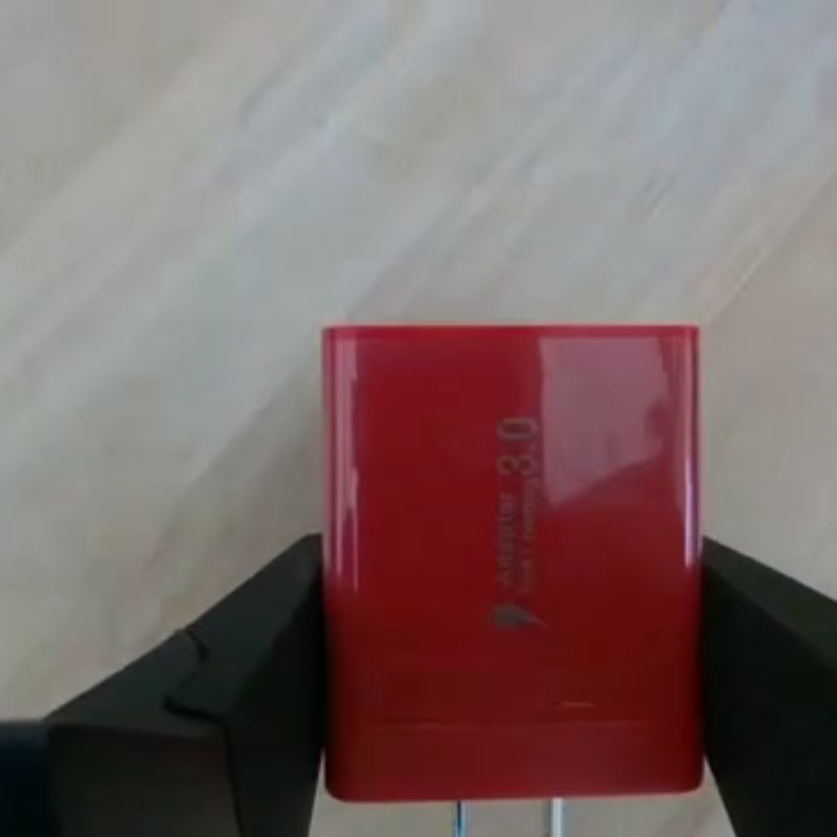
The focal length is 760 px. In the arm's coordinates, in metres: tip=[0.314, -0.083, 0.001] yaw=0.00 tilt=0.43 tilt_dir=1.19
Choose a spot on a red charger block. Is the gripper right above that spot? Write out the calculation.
Red charger block: pixel (510, 535)
Going straight down, the gripper lands at: (496, 557)
Error right in the picture ≈ -0.005 m
Error up in the picture ≈ 0.006 m
Picture right, in the arm's axes = (cos(yaw), sin(yaw)) = (cos(0.00), sin(0.00)) = (1.000, 0.000)
Picture up, in the arm's axes = (-sin(yaw), cos(yaw)) = (0.000, 1.000)
Move = error right × picture right + error up × picture up = -0.005 × (1.000, 0.000) + 0.006 × (0.000, 1.000) = (-0.005, 0.006) m
Goal = tip + move = (0.314, -0.083) + (-0.005, 0.006) = (0.309, -0.077) m
Distance to move = √((-0.005)² + 0.006²) = 0.008 m
Lined up (within 0.02 m)? 0.008 < 0.02, so yes
